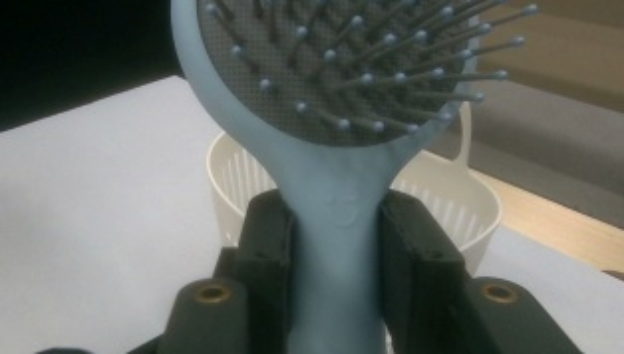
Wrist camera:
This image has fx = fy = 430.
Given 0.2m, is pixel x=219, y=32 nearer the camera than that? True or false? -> true
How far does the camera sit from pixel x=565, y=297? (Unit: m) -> around 0.301m
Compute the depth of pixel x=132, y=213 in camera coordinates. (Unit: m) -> around 0.351m
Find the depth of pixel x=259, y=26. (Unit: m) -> around 0.086m
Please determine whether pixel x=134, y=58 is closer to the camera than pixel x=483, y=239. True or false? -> false
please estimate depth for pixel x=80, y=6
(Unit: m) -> around 0.632m
